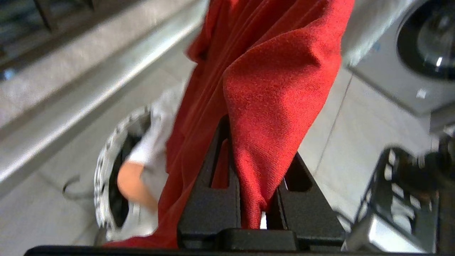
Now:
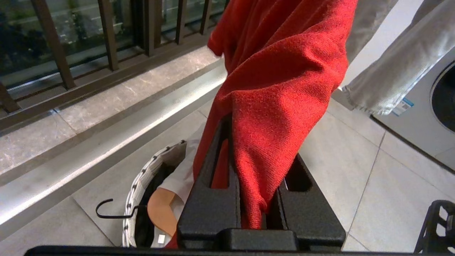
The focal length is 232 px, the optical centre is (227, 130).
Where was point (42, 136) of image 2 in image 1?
out of view
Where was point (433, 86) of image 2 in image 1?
[401, 26]
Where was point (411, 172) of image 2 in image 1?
[372, 114]
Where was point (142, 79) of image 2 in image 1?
[91, 40]
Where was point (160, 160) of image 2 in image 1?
[126, 133]
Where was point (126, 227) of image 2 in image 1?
[98, 204]
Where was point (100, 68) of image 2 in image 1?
[34, 28]
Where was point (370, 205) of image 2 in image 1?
[335, 148]
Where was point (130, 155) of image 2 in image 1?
[94, 123]
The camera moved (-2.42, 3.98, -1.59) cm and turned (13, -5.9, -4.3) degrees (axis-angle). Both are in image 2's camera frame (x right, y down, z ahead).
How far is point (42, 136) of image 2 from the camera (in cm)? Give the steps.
Match in image 1: out of view, so can't triangulate
Depth ≈ 58.1 cm
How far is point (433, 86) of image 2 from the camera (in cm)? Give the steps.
Match in image 1: (401, 26)
Lens distortion: small
Corrected for the turn = (401, 26) rotated by (-13, 5.9, 4.3) degrees = (433, 92)
Disparity in y = 92 - 86 = 6 px, too small to triangulate
Depth ≈ 114.8 cm
